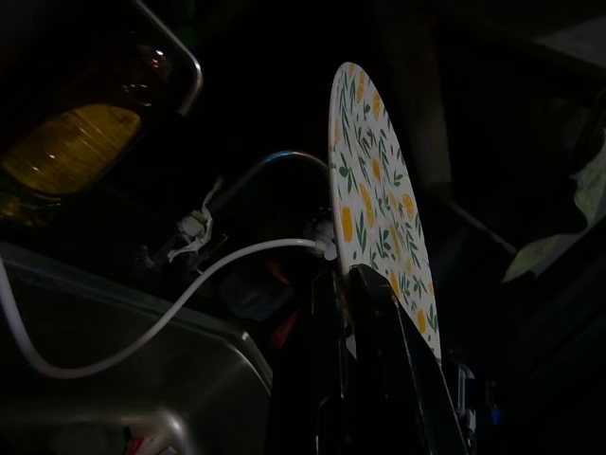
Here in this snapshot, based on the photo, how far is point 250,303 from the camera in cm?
75.4

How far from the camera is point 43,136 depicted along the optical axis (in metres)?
0.370

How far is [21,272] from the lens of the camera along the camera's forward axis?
0.383 meters

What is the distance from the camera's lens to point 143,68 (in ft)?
1.211

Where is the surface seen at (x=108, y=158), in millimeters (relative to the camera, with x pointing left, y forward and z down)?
(216, 413, -72)

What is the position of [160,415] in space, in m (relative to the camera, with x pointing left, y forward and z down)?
(0.244, 0.631, 0.314)

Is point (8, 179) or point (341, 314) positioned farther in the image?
point (8, 179)

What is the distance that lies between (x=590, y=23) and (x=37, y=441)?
0.741m

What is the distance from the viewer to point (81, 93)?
1.197 feet

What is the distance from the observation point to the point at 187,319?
61.6 cm

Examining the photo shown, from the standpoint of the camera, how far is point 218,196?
1.842 feet

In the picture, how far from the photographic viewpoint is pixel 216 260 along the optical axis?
69.8cm

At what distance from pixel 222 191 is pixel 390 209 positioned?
16.04 inches

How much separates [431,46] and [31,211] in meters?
0.560

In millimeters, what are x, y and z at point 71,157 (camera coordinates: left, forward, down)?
(244, 393, -70)

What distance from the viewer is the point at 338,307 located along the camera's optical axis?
0.088m

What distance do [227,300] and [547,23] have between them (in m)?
0.620

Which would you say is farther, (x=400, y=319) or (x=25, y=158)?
(x=25, y=158)

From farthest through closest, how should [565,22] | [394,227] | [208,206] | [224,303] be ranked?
[224,303] → [208,206] → [565,22] → [394,227]

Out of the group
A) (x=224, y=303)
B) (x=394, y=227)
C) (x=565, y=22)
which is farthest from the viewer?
(x=224, y=303)

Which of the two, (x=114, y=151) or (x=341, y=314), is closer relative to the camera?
(x=341, y=314)

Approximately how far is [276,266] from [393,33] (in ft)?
1.496

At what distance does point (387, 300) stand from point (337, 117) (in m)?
0.083
